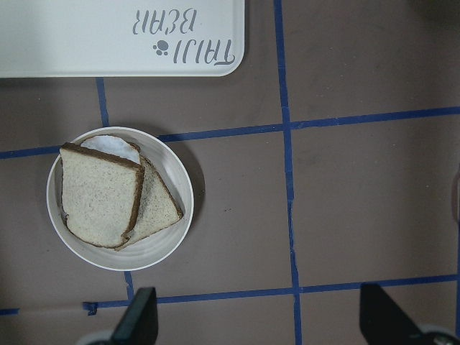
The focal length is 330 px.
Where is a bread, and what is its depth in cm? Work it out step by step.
Pixel: (101, 181)
Edges: (62, 191), (139, 202)
Size in the image = sqrt((139 - 62)**2 + (202 - 191)**2) = 78 px
Physical size ~ 10.8 cm
Depth = focal length * physical size / size in the image = 330 * 10.8 / 78 = 45.7 cm
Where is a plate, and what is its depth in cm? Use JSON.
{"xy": [146, 253], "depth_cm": 47.4}
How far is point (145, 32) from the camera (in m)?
0.432
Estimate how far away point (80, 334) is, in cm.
50.9
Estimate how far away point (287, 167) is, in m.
0.457
